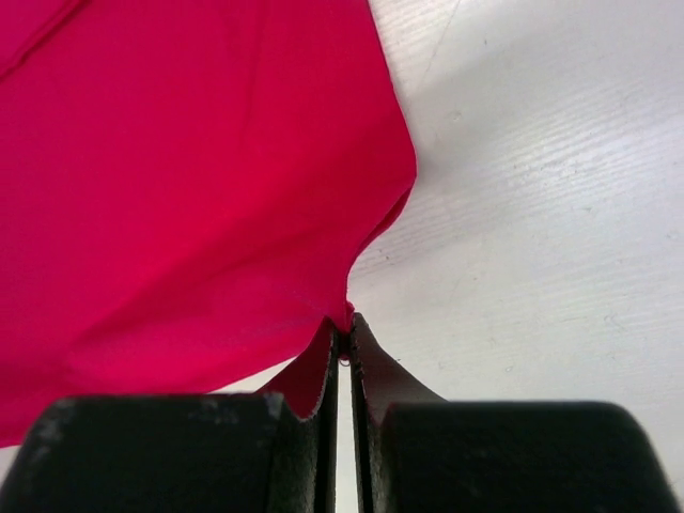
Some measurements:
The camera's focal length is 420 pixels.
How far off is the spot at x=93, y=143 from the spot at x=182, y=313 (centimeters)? Around 11.4 cm
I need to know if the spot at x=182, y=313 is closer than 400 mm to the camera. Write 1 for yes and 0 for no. 1
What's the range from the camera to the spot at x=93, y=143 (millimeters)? Around 236 mm
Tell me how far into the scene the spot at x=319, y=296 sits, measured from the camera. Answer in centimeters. Around 22.4 cm
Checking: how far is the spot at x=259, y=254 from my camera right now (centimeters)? Around 24.2 cm
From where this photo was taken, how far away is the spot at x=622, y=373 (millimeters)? Around 233 mm
